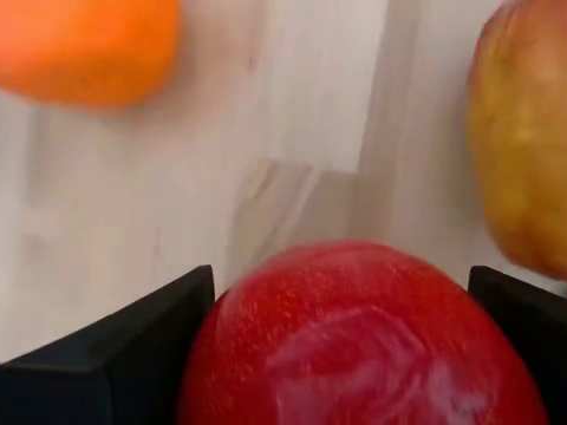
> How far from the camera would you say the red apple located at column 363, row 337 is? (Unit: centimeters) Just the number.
6.4
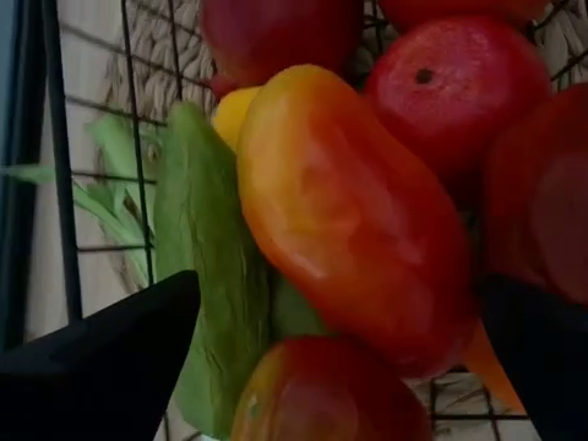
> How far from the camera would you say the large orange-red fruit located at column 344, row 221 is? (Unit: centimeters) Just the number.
11.1
